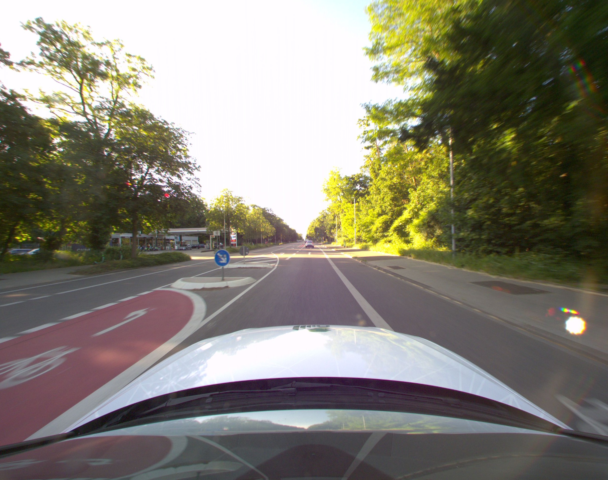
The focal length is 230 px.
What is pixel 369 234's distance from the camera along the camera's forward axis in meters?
32.5

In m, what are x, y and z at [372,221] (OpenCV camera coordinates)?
(8.73, -2.35, 30.91)

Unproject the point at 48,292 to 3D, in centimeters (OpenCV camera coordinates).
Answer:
(-909, 187, 796)

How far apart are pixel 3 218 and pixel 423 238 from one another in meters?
30.3

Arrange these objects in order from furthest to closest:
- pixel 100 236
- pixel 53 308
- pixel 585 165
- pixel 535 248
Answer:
1. pixel 100 236
2. pixel 535 248
3. pixel 585 165
4. pixel 53 308

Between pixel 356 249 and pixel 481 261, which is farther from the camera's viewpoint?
pixel 356 249

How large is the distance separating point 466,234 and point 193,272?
13.4 metres

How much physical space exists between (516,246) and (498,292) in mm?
5053

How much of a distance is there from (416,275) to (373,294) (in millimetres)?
3633

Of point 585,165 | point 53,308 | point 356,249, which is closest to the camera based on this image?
point 53,308

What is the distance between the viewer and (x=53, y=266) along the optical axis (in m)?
15.8

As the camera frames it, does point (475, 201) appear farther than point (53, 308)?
Yes

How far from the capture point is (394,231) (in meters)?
21.4

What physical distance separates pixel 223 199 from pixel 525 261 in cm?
3538

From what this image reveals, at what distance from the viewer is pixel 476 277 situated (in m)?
7.82

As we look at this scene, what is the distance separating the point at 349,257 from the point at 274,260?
6704 mm

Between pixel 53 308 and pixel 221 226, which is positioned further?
pixel 221 226

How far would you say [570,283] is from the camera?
20.0 feet

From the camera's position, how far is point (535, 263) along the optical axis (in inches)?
284

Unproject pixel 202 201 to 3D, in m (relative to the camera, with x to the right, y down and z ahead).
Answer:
(-8.89, -3.05, 19.14)

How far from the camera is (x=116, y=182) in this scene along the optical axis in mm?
14048

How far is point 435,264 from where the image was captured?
38.7 feet

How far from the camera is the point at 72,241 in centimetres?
2373
